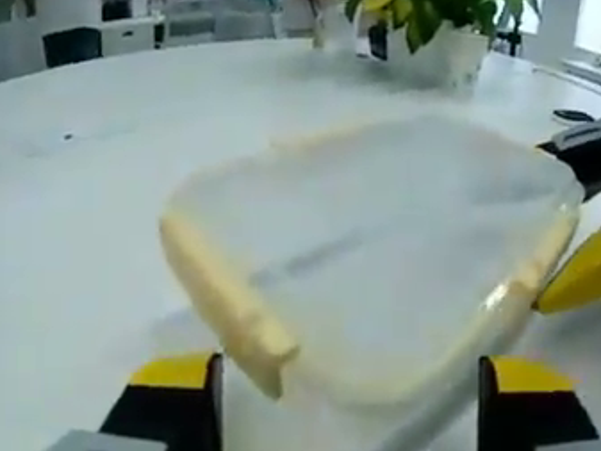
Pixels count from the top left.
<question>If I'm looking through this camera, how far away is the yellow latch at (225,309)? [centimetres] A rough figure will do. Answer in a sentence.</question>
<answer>The range from the camera to the yellow latch at (225,309) is 10 centimetres.</answer>
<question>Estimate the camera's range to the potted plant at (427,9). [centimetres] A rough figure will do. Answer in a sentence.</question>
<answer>The potted plant at (427,9) has a depth from the camera of 50 centimetres.</answer>
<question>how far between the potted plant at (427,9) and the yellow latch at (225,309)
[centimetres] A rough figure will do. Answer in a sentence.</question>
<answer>A string stretched from the potted plant at (427,9) to the yellow latch at (225,309) would measure 59 centimetres.</answer>
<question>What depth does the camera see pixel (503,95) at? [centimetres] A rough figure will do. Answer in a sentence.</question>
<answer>The camera sees pixel (503,95) at a depth of 60 centimetres.</answer>
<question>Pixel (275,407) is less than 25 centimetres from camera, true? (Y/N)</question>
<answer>Y</answer>
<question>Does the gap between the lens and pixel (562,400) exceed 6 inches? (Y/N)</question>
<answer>N</answer>
